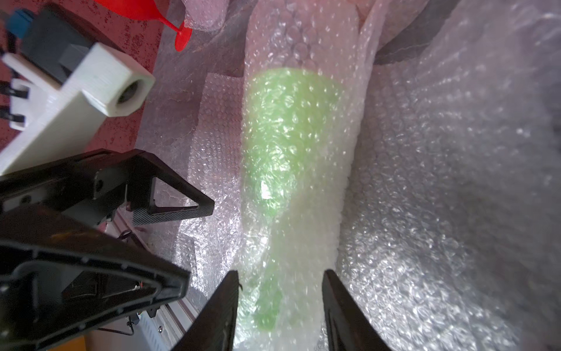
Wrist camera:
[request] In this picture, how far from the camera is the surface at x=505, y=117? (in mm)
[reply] 130 millimetres.
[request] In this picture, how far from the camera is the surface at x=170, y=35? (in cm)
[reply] 50.8 centimetres.
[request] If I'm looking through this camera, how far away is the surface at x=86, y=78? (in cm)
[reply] 10.5 centimetres.
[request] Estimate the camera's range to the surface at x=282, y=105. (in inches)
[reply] 5.0 inches.
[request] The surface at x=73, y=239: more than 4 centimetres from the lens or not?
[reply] Yes.
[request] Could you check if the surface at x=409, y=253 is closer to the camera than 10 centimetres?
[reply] No.
